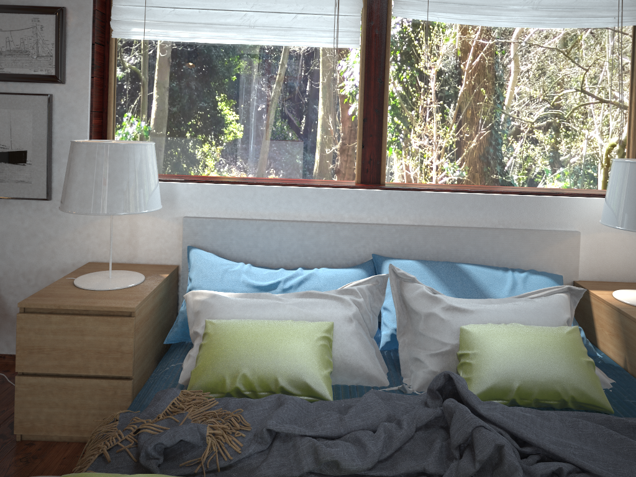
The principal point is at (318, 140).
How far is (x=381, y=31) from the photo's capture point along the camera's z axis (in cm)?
270

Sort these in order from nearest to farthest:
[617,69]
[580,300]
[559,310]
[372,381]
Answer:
1. [372,381]
2. [559,310]
3. [580,300]
4. [617,69]

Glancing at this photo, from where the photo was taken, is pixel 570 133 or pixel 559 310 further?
pixel 570 133

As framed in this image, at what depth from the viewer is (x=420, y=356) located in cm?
193

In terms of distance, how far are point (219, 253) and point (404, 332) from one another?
0.96 m

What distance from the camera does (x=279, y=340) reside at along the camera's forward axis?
181cm

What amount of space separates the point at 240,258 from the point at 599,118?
1.90 metres

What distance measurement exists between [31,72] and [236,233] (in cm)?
123

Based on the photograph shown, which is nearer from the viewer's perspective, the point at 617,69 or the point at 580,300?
the point at 580,300

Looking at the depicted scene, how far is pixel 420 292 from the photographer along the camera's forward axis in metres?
2.08

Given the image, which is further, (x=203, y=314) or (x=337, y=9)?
(x=337, y=9)

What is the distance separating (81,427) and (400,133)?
6.00 feet

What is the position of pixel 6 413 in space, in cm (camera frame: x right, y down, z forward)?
(-125, 110, 218)

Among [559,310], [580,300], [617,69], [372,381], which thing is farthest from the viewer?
[617,69]

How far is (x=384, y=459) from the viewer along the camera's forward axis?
1314mm

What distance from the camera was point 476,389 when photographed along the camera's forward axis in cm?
174

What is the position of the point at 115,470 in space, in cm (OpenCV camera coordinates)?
(-52, 84, 138)

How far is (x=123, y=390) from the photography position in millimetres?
1968

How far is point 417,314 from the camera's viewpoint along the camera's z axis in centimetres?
204

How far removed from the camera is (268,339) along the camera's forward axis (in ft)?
5.95

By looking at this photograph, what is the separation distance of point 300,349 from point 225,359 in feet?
0.81

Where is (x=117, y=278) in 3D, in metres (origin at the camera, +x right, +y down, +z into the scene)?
(-0.84, 0.58, 2.27)

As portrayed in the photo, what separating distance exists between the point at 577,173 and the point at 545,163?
17 cm
